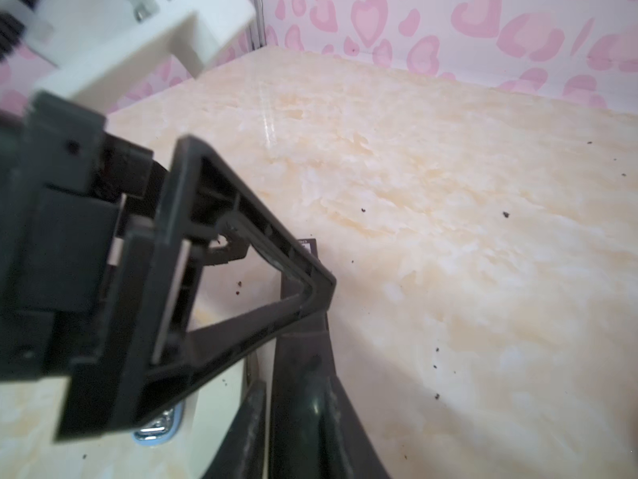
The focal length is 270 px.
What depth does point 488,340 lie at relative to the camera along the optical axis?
18.5 cm

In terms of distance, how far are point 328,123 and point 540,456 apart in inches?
13.77

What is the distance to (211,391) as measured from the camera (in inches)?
5.06

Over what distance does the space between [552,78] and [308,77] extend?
0.36 meters

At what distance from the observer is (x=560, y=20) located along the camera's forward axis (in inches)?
14.94

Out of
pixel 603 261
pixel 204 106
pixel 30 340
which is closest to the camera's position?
pixel 30 340

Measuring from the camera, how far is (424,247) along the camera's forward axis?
0.23 metres

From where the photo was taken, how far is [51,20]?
0.256ft

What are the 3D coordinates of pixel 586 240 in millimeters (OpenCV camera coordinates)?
(213, 1, 238)

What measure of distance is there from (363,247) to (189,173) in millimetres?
190

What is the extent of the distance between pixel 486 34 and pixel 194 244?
1.769ft

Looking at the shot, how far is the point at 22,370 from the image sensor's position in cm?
5.5

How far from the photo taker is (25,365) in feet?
0.18

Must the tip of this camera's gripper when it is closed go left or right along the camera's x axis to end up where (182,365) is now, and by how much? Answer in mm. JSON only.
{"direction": "left", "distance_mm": 24}

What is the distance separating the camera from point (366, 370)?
171 mm

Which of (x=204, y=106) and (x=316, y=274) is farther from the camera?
(x=204, y=106)

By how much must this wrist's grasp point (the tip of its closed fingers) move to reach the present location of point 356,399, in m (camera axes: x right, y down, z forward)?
(0.032, 0.038, 0.067)

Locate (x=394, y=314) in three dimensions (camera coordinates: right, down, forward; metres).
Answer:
(0.052, 0.049, 0.195)

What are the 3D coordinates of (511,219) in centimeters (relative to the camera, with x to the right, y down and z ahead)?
(16.6, -1.6, 25.3)

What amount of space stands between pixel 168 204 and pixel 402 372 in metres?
0.16

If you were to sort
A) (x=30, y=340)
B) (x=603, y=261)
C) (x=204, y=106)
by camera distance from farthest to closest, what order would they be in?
(x=204, y=106)
(x=603, y=261)
(x=30, y=340)

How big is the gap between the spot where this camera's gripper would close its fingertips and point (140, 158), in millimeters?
102

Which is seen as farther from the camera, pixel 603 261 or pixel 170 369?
pixel 603 261

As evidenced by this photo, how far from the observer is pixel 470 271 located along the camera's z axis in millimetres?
218

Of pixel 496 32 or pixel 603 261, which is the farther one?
pixel 496 32

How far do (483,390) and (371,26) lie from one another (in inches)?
22.12

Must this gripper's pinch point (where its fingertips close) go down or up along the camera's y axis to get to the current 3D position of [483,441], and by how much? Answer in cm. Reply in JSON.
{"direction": "down", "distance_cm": 4.9}
